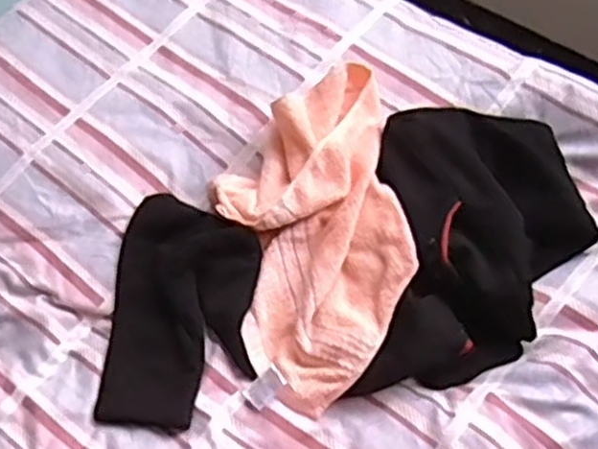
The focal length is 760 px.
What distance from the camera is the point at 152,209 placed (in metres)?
0.90

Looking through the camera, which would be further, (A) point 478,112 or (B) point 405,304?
(A) point 478,112

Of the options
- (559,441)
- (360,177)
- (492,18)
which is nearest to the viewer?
(559,441)

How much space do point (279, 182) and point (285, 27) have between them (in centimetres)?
24.0

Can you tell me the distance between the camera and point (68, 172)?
911 millimetres

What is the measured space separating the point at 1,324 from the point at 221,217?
0.924ft

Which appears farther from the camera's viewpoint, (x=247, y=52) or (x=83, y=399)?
(x=247, y=52)

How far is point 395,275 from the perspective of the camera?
82.4 centimetres

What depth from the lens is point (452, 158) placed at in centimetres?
87.6

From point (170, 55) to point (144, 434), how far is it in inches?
18.98

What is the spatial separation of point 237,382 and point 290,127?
29.9 cm

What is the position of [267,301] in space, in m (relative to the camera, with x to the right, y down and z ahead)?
(-0.035, 0.088, 0.859)

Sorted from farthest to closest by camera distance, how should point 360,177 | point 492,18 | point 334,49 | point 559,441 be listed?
point 492,18 → point 334,49 → point 360,177 → point 559,441

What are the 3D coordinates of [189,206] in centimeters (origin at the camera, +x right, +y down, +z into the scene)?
(-13.2, -2.1, 90.8)

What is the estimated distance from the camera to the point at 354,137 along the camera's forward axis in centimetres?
91.0

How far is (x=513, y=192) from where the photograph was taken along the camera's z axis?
0.90 meters

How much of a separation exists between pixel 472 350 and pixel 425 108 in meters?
0.31

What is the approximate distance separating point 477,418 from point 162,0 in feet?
2.21

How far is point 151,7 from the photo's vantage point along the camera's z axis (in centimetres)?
102.9

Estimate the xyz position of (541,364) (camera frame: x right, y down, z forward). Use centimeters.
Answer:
(25.8, 14.8, 81.8)

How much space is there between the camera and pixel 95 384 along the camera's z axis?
83.7 centimetres

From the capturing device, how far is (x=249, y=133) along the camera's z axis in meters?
0.94

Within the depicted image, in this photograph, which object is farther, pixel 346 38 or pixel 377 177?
pixel 346 38
